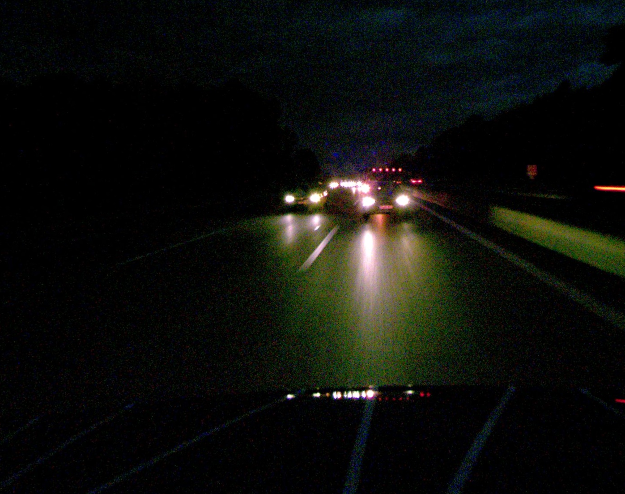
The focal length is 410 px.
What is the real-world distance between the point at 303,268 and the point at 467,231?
596 centimetres

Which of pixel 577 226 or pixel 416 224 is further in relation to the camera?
pixel 416 224

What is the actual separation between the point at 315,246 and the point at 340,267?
2.74m

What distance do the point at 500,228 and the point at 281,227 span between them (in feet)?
24.7

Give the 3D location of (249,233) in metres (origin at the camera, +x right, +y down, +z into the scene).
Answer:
(-2.03, -0.46, 13.80)

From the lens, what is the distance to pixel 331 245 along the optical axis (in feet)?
34.8

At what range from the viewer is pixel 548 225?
789 cm

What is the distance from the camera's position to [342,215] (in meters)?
19.1

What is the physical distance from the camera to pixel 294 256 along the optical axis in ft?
30.9

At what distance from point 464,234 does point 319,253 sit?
439cm

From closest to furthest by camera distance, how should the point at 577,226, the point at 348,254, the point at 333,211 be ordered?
the point at 577,226, the point at 348,254, the point at 333,211

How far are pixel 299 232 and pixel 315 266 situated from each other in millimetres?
5629

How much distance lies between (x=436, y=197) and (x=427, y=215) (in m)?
7.29

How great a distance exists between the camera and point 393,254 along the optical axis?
29.4 ft

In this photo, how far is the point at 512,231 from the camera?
392 inches

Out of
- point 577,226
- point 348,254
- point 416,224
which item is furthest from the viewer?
point 416,224

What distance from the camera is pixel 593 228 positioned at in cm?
617

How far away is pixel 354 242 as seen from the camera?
10.8 meters

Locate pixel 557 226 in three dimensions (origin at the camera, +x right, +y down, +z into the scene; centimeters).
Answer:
(480, -34, 749)

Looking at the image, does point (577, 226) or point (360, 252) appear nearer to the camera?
point (577, 226)

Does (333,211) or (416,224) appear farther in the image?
(333,211)

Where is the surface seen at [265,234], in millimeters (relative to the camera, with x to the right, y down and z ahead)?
(-1468, -416, 13398)

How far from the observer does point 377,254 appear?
8889 mm
